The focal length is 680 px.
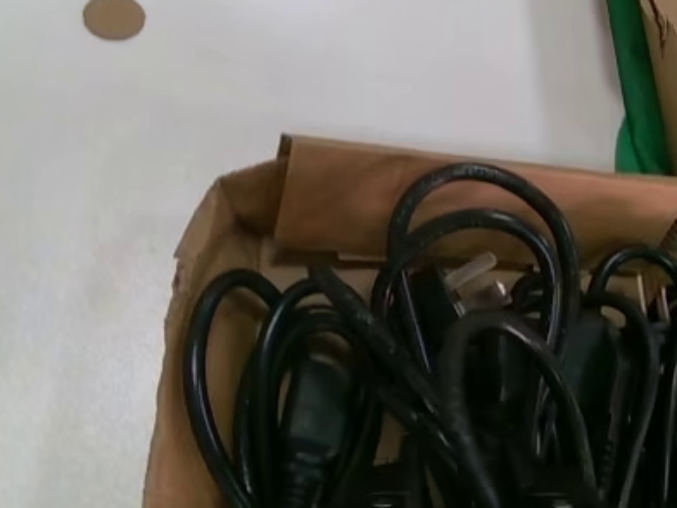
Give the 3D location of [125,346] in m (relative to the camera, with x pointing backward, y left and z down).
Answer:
(-0.261, 0.077, 0.034)

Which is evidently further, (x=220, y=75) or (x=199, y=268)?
(x=220, y=75)

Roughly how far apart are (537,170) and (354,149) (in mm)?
72

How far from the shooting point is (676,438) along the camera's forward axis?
23.8 centimetres

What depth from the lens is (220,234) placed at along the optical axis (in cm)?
25.0

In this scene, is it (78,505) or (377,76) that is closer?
(78,505)

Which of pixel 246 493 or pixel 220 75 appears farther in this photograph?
pixel 220 75

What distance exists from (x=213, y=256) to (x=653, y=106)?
0.240 m

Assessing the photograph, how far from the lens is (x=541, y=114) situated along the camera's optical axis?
13.16 inches

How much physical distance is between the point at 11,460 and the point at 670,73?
31.8 centimetres

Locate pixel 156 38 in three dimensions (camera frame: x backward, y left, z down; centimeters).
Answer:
(-31.4, 8.2, -9.8)

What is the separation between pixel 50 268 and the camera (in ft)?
0.878

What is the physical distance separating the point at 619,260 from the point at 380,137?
120 mm

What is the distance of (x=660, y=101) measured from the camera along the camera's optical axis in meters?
0.325

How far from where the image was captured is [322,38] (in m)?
0.330

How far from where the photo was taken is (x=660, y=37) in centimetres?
31.3

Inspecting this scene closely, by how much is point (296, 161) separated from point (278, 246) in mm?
45

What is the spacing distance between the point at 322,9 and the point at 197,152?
10.3 centimetres

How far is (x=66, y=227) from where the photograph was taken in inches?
10.80

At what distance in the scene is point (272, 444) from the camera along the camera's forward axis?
0.767 ft

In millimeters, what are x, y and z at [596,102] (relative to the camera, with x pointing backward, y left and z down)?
(-344, -137, -80)
